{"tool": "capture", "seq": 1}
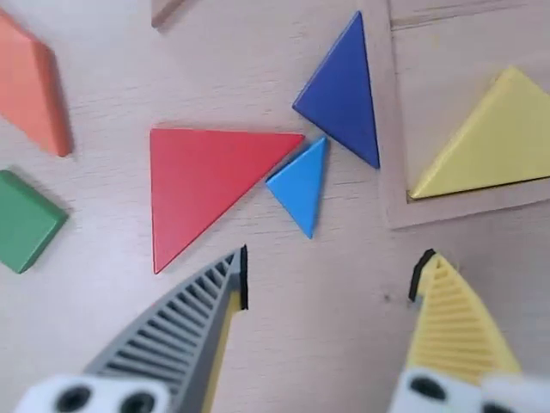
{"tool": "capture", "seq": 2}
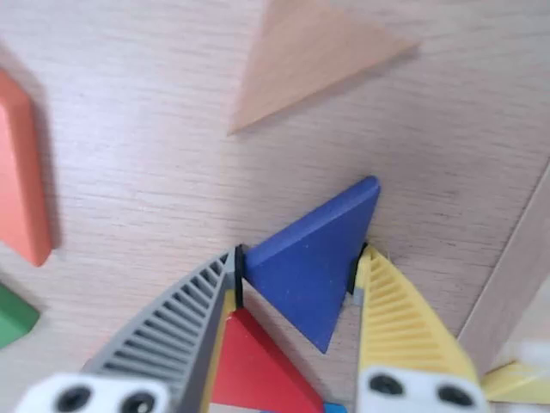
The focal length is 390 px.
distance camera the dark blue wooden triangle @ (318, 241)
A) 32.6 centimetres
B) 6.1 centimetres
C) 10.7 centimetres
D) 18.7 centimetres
C
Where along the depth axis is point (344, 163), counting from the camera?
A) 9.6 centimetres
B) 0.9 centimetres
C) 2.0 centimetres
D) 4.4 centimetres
A
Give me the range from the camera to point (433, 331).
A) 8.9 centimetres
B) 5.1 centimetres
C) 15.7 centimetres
A
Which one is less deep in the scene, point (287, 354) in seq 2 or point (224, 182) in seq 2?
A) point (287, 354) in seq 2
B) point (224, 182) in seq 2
B
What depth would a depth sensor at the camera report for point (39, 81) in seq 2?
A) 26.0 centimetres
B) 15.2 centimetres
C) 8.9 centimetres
C
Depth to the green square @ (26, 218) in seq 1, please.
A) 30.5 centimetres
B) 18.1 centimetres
B
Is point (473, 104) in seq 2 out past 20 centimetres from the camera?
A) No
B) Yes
A
